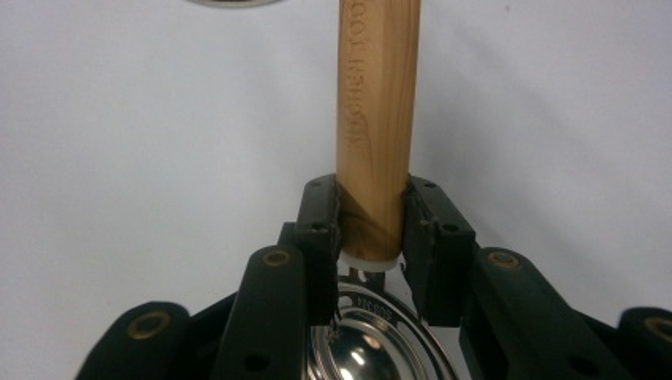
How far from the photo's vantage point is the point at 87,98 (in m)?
0.184

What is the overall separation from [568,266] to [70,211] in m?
0.240

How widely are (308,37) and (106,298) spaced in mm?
164

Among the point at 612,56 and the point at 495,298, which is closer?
the point at 495,298

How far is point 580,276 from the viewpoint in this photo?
0.151m

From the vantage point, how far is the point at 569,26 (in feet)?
0.567

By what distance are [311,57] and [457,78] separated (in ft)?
0.246

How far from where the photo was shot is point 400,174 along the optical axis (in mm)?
94

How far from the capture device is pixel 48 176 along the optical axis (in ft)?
0.580

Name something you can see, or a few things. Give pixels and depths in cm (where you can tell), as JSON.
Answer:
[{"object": "handle", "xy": [378, 95], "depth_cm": 8.7}, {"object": "bowl", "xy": [365, 349]}]

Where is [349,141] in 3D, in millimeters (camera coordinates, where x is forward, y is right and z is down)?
(92, 4, -13)

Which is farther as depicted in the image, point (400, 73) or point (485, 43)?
point (485, 43)

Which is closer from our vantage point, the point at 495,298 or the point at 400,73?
the point at 495,298

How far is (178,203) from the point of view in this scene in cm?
17.0

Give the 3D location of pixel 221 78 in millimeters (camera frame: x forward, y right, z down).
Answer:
(181, -60, -58)

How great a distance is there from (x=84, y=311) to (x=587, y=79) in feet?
0.876

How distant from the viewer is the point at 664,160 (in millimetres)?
158

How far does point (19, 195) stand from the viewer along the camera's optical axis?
0.176 m
